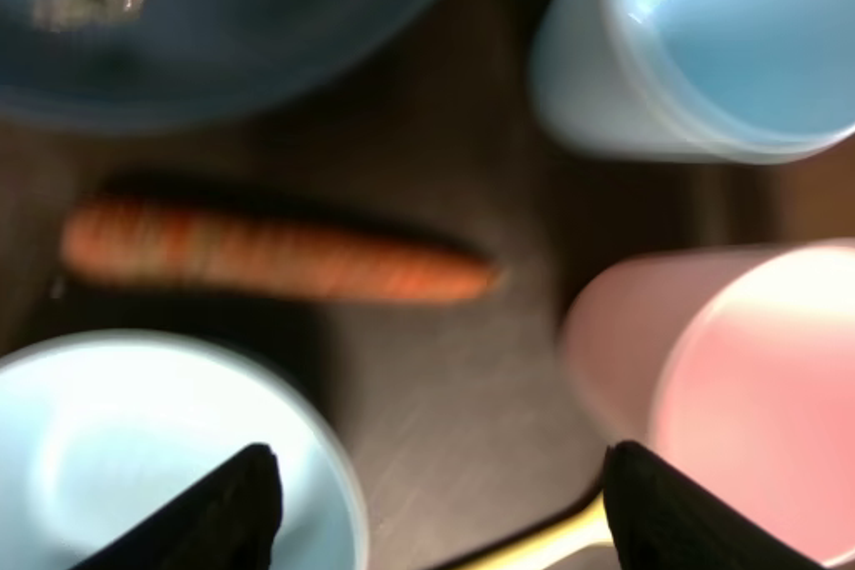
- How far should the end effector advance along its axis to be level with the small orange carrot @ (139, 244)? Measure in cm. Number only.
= 6.9
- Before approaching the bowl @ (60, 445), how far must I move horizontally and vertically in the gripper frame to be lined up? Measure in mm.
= left: 119, down: 50
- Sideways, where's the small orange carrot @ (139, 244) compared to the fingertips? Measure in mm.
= left: 83
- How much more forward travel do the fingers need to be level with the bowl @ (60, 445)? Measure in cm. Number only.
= 5.9
